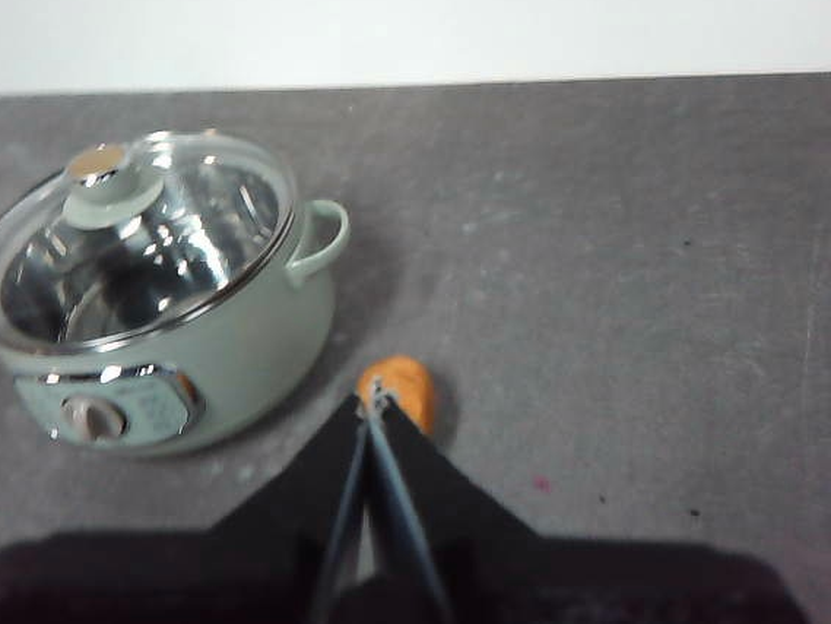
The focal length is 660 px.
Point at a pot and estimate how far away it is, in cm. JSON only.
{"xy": [151, 295], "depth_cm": 56.9}
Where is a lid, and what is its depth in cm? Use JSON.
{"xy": [127, 244], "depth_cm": 55.4}
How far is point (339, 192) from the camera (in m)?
0.69
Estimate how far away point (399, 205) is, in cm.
66.0
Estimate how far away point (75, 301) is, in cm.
52.6
